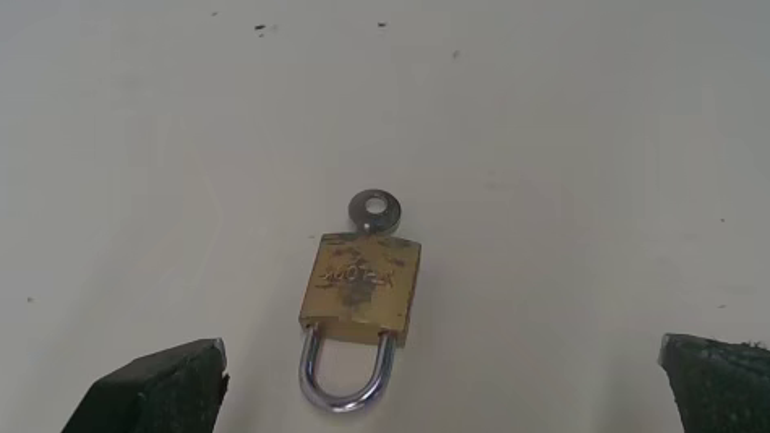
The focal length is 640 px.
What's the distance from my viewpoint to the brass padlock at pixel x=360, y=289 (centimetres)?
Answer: 14.1
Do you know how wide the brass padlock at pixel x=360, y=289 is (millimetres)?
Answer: 24
